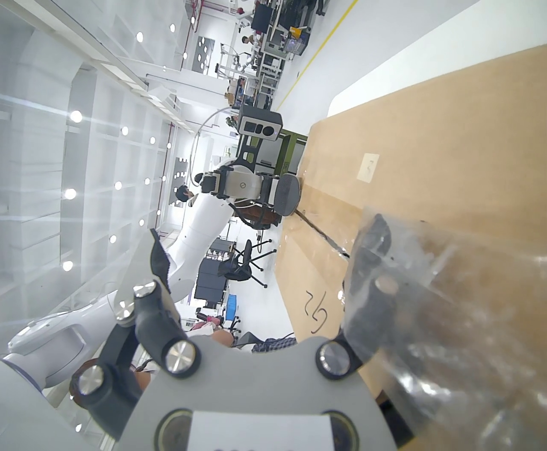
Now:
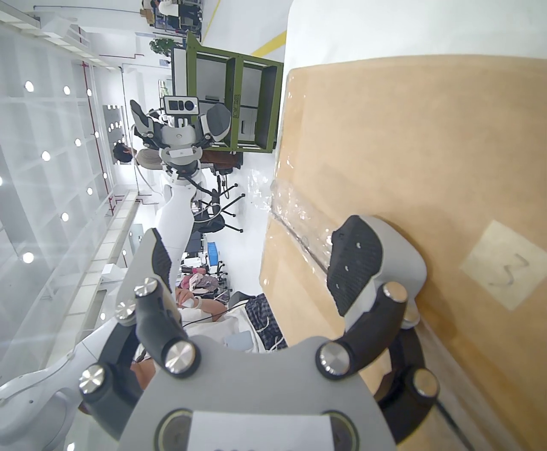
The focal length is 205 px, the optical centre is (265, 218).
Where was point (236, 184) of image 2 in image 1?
[270, 240]
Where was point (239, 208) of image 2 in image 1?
[268, 263]
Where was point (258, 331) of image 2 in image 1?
hidden
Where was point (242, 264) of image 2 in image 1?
[257, 322]
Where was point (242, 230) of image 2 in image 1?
[266, 286]
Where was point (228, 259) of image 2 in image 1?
[246, 316]
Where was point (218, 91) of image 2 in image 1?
[272, 157]
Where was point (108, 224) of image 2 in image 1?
hidden
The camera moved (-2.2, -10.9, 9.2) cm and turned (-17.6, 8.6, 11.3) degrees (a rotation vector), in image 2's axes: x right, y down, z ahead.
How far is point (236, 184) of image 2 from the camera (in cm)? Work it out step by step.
Match in image 1: (270, 240)
Lens distortion: small
Without the rotation = (270, 240) rotated by (17.6, -8.6, -11.3) degrees = (237, 178)
Parallax in y = 178 - 184 = -6 px, too small to triangulate
Depth ≈ 321.0 cm
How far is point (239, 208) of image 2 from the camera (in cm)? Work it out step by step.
Match in image 1: (268, 263)
Lens distortion: small
Without the rotation = (268, 263) rotated by (17.6, -8.6, -11.3) degrees = (240, 201)
Parallax in y = 201 - 208 = -7 px, too small to triangulate
Depth ≈ 316.8 cm
